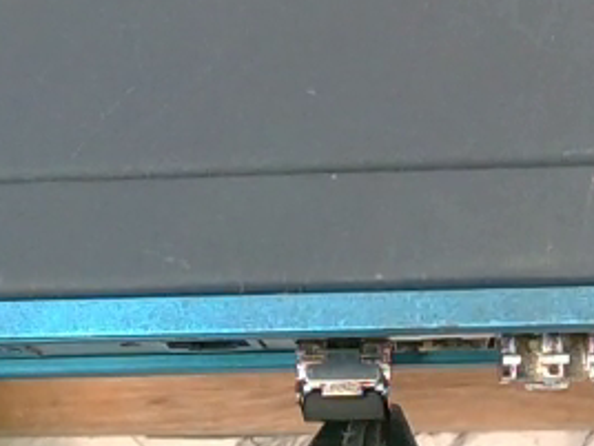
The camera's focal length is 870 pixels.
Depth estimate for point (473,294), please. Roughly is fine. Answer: 0.10m.
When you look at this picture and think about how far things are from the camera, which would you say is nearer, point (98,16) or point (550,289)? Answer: Point (550,289).
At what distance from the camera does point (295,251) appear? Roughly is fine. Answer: 0.11m.
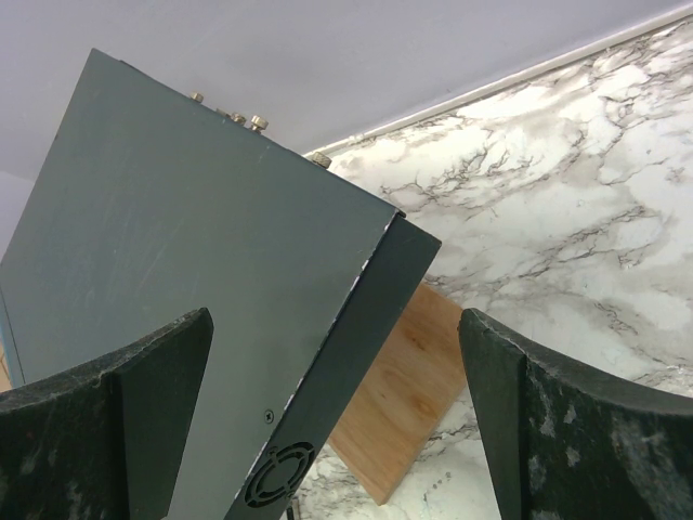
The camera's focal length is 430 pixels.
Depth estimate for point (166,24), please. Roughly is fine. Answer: 0.49m.
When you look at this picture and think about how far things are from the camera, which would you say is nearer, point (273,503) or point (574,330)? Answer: Point (273,503).
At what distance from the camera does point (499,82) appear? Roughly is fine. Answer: 0.51m.
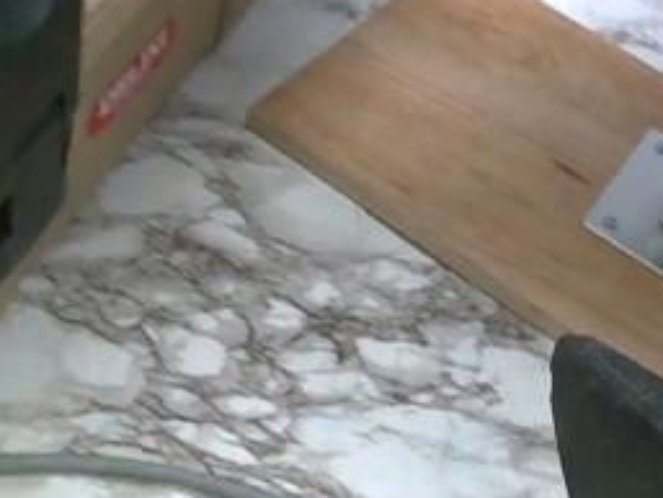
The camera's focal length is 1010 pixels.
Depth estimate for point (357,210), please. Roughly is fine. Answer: 0.52m.
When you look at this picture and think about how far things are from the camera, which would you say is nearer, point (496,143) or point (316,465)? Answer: Point (316,465).
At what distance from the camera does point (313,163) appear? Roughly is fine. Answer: 0.52m.
